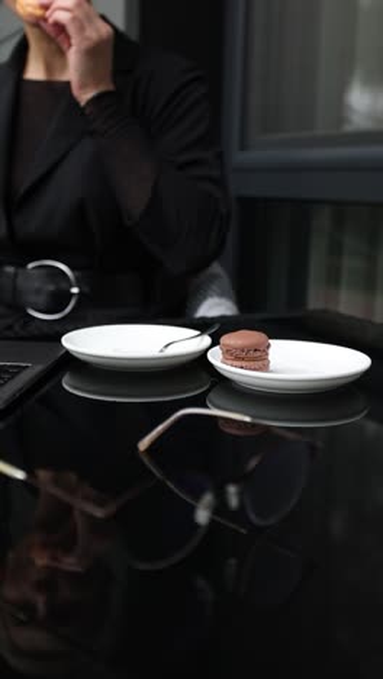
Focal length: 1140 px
Please identify which of the black top and the chocolate macaron at 245,350 is nearest the camera.
1. the chocolate macaron
2. the black top
=> 1. the chocolate macaron
Please identify which of the white ceramic plate at 299,367 and the black blazer lapel at 74,118 is nearest the camera.
1. the white ceramic plate
2. the black blazer lapel
=> 1. the white ceramic plate
Any idea how wide the black blazer sleeve at 166,163 is?
1. 7 cm
2. 4 cm
3. 30 cm
4. 15 cm
=> 4. 15 cm
What's the distance from my viewpoint to the silver ring belt buckle?
1. 142 cm
2. 78 cm
3. 477 cm
4. 261 cm
=> 1. 142 cm
Quick check: width of the silver ring belt buckle?
1. 7 cm
2. 4 cm
=> 1. 7 cm
What size is the white ceramic plate at 299,367 along its longest edge?
1. 24 cm
2. 14 cm
=> 2. 14 cm
width of the chocolate macaron at 245,350?
1. 35 cm
2. 4 cm
3. 17 cm
4. 9 cm
=> 2. 4 cm
